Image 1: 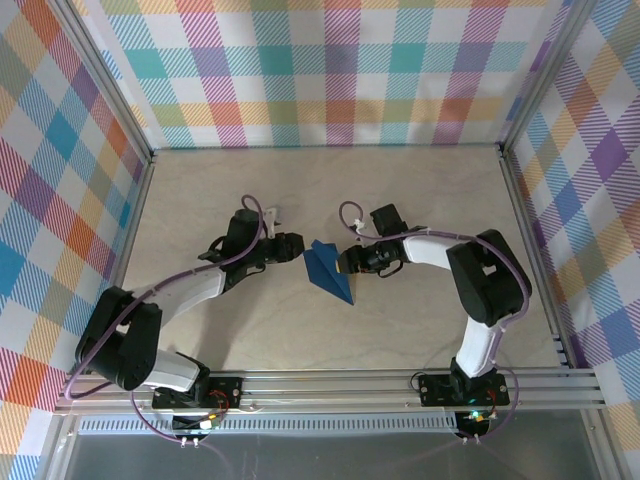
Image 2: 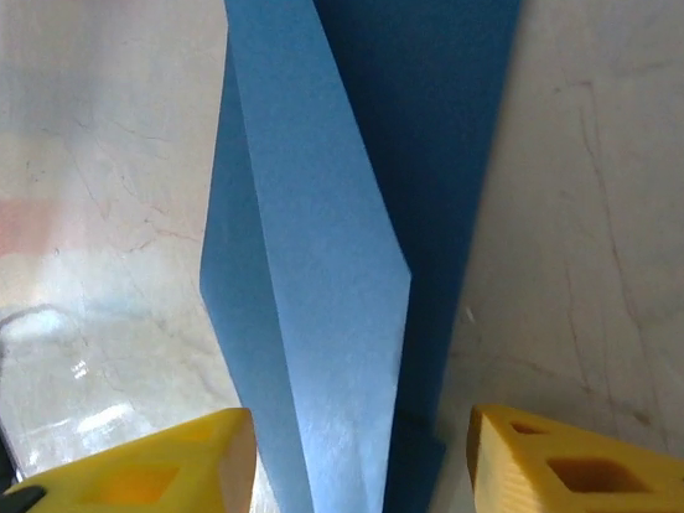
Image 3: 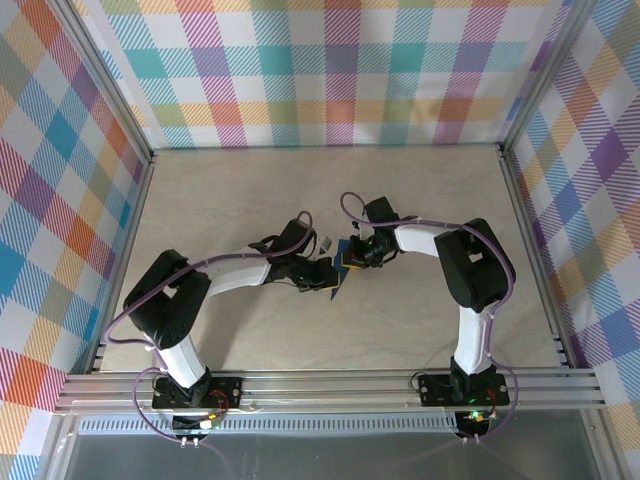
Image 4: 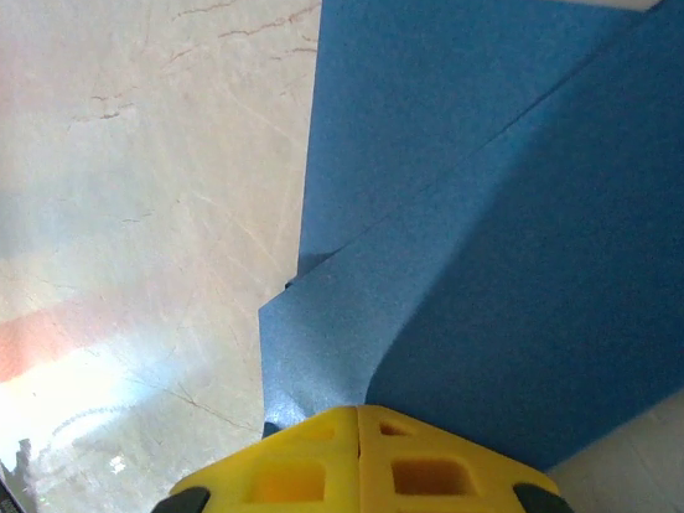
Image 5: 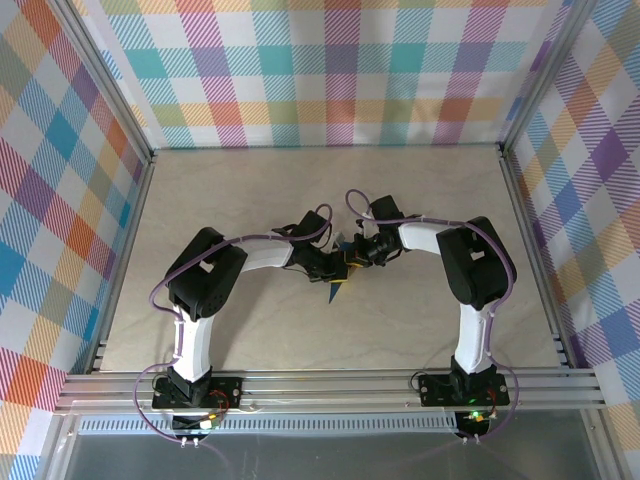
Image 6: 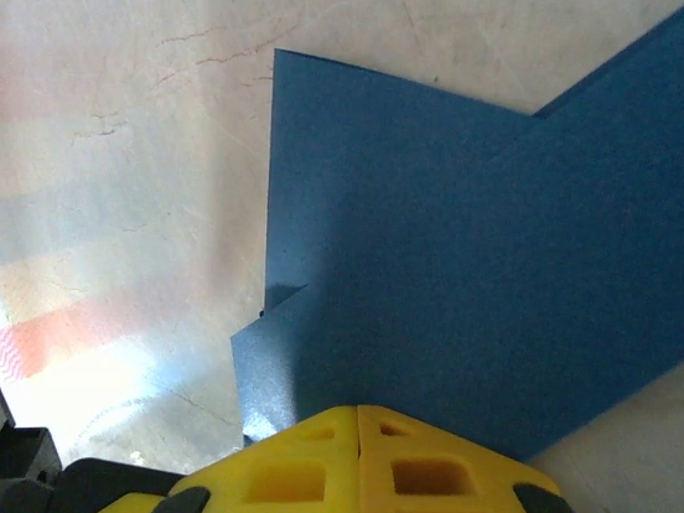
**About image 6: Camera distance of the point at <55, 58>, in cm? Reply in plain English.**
It's about 13.8 cm away.

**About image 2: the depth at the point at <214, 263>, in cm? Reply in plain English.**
The depth is 16.0 cm.

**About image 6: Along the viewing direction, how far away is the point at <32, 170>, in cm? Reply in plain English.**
It's about 18.0 cm away.

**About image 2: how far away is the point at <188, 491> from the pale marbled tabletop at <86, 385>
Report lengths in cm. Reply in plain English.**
21.2 cm or so.

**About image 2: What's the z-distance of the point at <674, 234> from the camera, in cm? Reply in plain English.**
Roughly 7.6 cm from the viewpoint.

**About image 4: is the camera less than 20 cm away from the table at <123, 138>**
yes

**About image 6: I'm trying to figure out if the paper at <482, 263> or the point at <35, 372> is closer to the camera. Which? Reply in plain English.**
The paper at <482, 263> is nearer.

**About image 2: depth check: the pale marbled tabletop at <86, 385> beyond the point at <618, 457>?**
yes

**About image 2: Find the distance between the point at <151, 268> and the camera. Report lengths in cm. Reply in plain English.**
The camera is 19.0 cm from the point at <151, 268>.

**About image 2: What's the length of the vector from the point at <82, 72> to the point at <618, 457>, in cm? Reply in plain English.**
They're about 24.5 cm apart.

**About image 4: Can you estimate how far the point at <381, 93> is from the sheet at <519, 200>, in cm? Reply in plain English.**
The distance is about 2.4 cm.

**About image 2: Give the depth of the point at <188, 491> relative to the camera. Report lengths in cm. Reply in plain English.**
6.5 cm, roughly.

